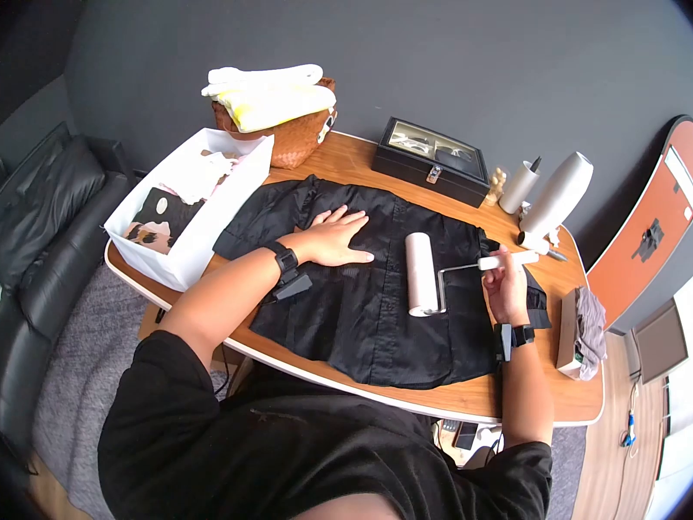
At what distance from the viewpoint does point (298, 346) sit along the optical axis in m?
0.399

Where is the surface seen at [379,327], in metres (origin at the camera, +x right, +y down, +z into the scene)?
(0.055, 0.115, 0.443)

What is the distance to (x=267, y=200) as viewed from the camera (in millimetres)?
537

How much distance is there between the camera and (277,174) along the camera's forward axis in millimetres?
632

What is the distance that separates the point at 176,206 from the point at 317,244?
0.295 meters

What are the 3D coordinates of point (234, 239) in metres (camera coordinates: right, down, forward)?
(-0.216, -0.039, 0.479)

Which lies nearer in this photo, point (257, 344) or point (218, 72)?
point (257, 344)

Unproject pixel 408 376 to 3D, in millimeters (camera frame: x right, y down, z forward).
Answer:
(98, 188, 392)

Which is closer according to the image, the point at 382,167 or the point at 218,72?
the point at 218,72

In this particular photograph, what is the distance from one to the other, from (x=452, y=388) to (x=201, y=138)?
0.761 meters

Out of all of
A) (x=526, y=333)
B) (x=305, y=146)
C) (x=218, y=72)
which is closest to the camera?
(x=526, y=333)

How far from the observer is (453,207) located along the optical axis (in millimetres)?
653

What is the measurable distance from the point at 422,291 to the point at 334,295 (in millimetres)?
154

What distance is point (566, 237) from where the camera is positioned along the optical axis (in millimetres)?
707

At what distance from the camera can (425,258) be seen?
0.493m

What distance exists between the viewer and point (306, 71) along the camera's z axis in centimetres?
49.3

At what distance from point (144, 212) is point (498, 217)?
0.891m

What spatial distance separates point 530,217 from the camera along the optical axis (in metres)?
0.629

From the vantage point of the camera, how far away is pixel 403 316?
463 millimetres

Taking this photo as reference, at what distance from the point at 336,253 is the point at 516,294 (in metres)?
0.330

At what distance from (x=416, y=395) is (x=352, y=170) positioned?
555mm

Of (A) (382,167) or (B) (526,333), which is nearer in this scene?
(B) (526,333)

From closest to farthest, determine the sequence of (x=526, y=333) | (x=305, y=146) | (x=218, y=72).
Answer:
(x=526, y=333), (x=218, y=72), (x=305, y=146)
